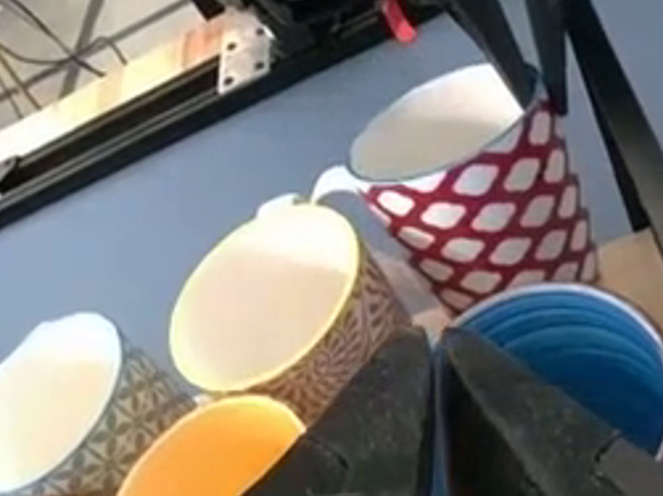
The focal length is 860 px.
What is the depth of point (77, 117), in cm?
85.1
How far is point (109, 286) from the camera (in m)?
0.644
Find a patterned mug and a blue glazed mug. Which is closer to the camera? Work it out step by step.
Patterned mug: pixel (463, 178), depth ≈ 32.4 cm
Blue glazed mug: pixel (579, 336), depth ≈ 27.2 cm
Depths: 27.2 < 32.4
Closer to the camera: blue glazed mug
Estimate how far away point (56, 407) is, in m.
0.343
